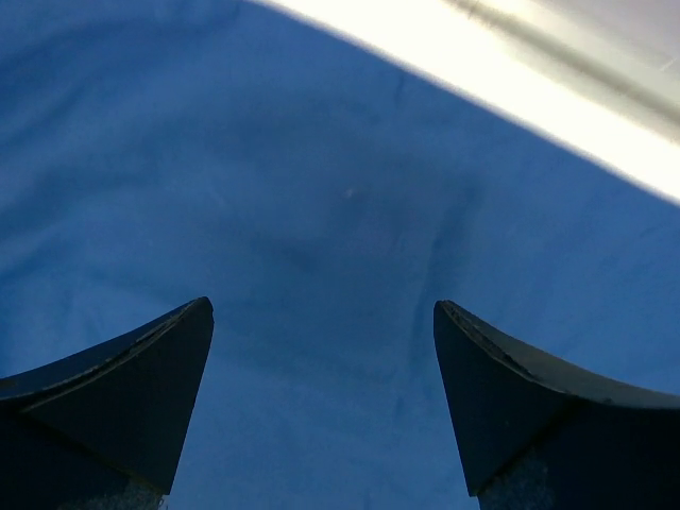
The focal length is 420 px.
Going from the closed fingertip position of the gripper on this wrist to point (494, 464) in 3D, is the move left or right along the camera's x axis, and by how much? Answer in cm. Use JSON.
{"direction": "right", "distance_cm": 4.0}

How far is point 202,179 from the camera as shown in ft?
0.784

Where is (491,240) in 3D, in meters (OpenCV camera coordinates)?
(0.097, -0.010, 0.262)

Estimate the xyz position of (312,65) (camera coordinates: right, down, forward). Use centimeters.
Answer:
(-1.4, -10.9, 23.6)

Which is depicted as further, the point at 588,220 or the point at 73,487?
the point at 588,220

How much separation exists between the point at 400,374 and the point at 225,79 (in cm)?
20.5

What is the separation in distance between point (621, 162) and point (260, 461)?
0.973 feet

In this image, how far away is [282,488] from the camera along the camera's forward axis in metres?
0.270

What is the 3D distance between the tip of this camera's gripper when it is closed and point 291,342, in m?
0.114

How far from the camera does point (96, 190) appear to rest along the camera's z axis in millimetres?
236

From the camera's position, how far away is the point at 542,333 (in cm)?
27.0

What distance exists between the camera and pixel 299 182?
0.243 m

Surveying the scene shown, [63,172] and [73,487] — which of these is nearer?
[73,487]

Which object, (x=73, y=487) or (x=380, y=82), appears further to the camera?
(x=380, y=82)

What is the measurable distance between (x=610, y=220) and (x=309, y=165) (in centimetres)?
19.3

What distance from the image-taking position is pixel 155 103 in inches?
9.27

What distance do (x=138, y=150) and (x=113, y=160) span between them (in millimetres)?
16

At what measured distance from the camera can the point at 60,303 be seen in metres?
0.244

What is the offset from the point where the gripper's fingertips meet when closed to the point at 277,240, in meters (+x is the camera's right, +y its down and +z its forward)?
(-0.031, -0.027, 0.096)

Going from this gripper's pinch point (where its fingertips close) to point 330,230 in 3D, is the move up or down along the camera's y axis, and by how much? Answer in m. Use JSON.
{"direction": "up", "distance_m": 0.033}

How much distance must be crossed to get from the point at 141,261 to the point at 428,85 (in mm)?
197

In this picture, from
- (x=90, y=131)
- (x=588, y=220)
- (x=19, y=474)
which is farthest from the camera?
(x=588, y=220)

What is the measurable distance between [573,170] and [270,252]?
0.633ft

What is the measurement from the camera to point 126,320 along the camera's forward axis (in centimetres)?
24.8

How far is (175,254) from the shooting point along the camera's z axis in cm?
24.3

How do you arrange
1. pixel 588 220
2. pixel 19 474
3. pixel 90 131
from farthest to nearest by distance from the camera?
pixel 588 220
pixel 90 131
pixel 19 474

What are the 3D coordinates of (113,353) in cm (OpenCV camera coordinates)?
(-5.0, 2.2, 9.2)
